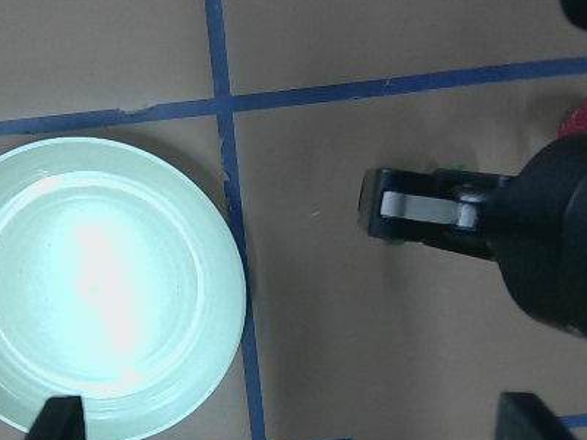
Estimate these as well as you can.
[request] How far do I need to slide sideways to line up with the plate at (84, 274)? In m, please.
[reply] left: 0.117 meters
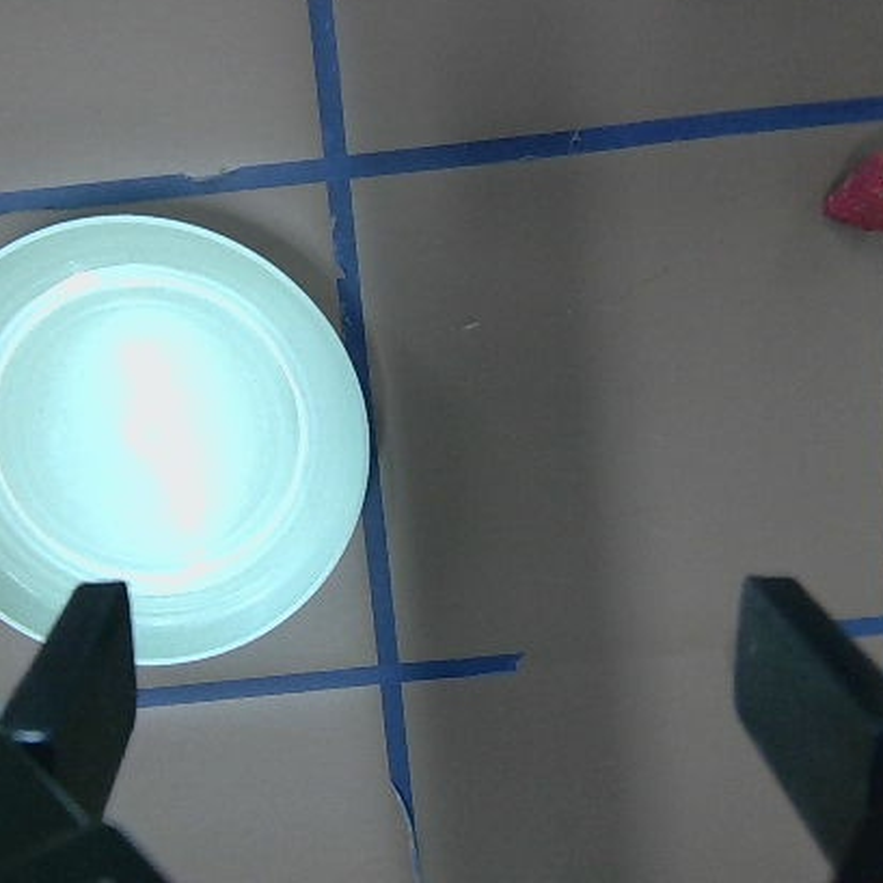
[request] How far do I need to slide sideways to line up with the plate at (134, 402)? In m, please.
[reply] left: 0.116 meters
